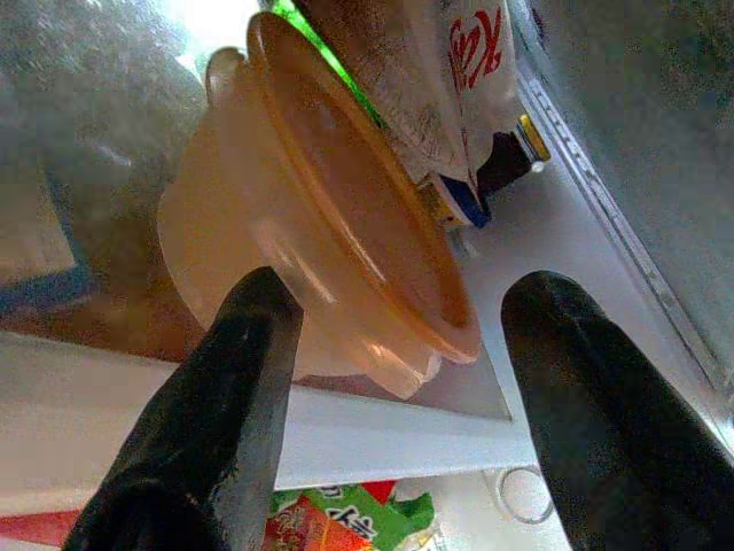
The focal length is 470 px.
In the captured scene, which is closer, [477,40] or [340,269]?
[340,269]

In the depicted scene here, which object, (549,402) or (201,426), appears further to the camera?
(549,402)

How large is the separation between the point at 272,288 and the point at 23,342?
0.138 feet

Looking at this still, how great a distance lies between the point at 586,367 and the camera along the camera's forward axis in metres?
0.069

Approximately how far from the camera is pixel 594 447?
6.6cm

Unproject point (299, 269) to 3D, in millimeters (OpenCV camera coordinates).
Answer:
(-14, -1, 93)

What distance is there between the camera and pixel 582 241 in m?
0.426

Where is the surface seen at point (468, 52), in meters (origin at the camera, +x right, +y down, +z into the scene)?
(0.051, -0.117, 0.248)

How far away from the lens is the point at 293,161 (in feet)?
0.299

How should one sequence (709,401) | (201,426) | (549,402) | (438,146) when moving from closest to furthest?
(201,426) → (549,402) → (438,146) → (709,401)

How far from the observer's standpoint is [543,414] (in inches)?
3.28

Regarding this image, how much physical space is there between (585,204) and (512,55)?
0.630 feet

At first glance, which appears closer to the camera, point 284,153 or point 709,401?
point 284,153

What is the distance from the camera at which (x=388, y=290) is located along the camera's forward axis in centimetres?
9.9

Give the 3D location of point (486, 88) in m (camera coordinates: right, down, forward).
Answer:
(0.068, -0.109, 0.276)

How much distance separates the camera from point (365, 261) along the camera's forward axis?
9.4 centimetres

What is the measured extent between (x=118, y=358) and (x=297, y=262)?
38 millimetres

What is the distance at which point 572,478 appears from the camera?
0.236 ft

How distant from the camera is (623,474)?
0.060m

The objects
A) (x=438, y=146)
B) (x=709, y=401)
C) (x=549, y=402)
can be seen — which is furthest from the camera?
(x=709, y=401)

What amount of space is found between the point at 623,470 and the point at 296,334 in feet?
0.191

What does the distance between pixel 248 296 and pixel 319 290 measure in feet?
0.054

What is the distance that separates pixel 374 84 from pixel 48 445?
0.198 metres
